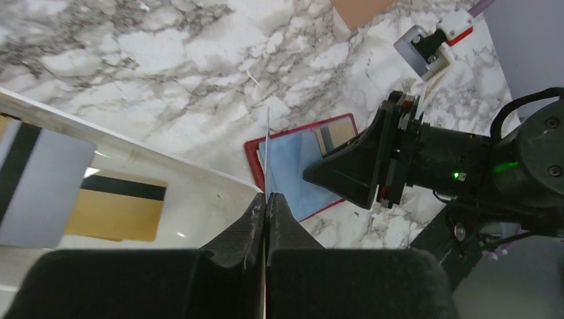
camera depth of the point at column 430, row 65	0.224 m
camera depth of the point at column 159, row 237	0.258 m
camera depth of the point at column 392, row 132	0.237 m
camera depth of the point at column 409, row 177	0.252 m
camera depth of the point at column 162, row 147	0.266 m
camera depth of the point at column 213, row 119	0.293 m
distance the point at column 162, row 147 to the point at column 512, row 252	0.655 m
